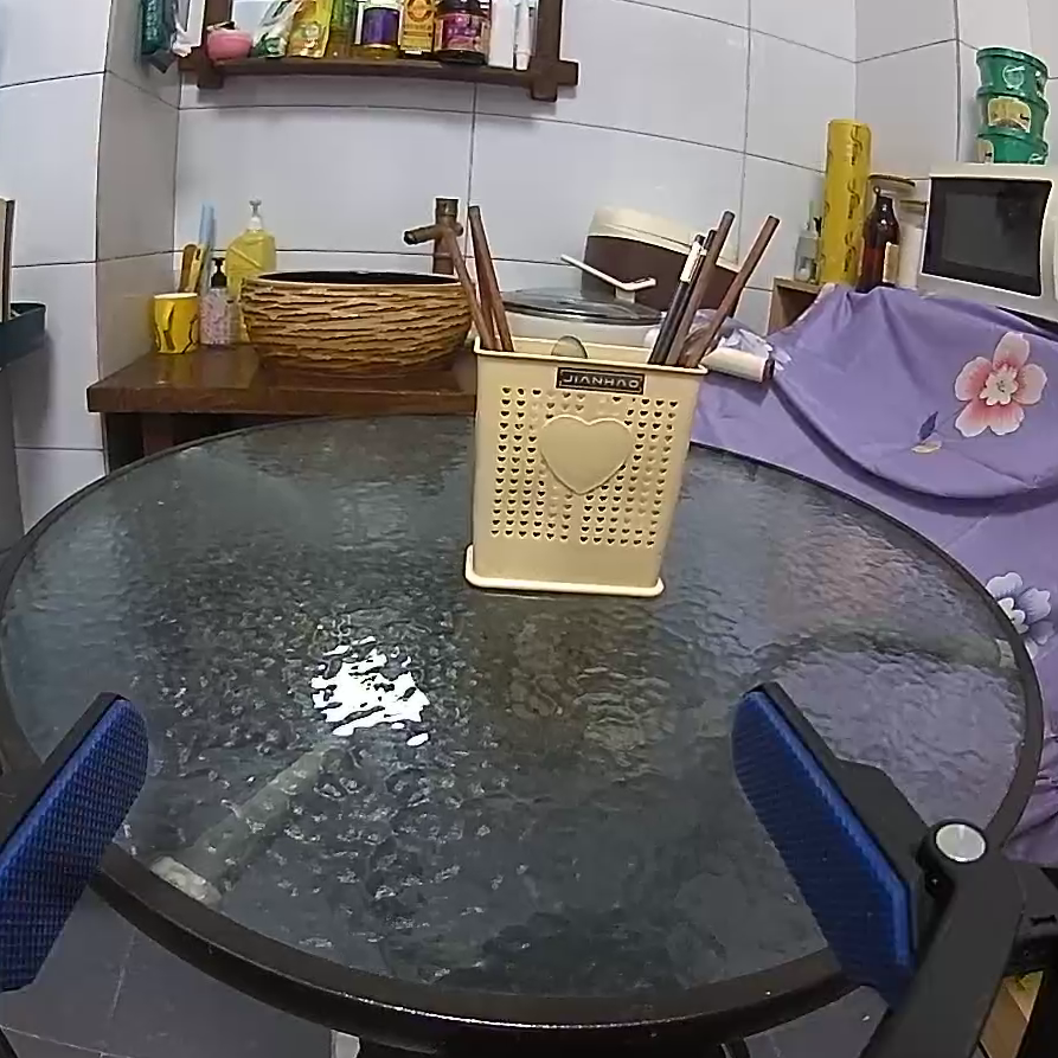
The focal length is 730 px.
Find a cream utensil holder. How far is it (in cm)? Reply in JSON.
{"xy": [577, 443], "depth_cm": 43.7}
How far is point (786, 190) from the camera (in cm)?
139.8
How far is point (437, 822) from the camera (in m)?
0.275
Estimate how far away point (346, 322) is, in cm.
101.6
